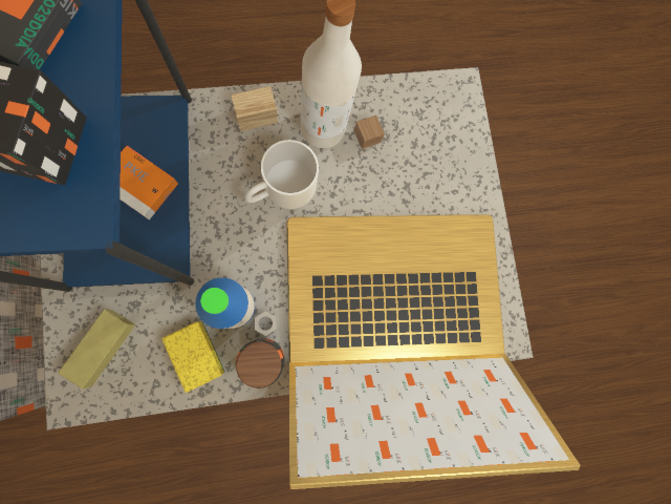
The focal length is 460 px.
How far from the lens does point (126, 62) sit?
63.51 inches

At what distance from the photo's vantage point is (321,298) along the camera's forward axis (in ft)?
2.345

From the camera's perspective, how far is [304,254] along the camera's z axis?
0.723 m

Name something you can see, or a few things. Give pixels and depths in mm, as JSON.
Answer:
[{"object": "mug", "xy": [286, 175], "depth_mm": 749}, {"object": "box", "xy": [143, 183], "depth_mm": 685}, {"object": "nut", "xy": [258, 321], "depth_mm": 696}, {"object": "bottle", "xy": [224, 303], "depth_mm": 536}]

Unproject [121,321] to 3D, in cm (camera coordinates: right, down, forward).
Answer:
(-30.7, 10.0, 66.1)

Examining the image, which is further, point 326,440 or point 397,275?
point 397,275

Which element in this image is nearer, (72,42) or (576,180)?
(72,42)

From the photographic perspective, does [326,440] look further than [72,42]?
Yes

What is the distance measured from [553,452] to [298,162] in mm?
542

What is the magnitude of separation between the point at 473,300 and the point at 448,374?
128 millimetres

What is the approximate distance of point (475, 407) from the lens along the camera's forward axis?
62.0 centimetres

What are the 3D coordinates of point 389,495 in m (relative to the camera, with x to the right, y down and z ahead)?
(0.172, 0.771, 1.467)

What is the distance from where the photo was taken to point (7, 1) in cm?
40.6

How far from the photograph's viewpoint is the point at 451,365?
0.697 m

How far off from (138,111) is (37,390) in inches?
29.55

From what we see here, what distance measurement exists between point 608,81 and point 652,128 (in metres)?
0.245

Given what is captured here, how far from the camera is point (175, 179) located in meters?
0.719

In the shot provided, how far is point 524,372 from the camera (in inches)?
61.71
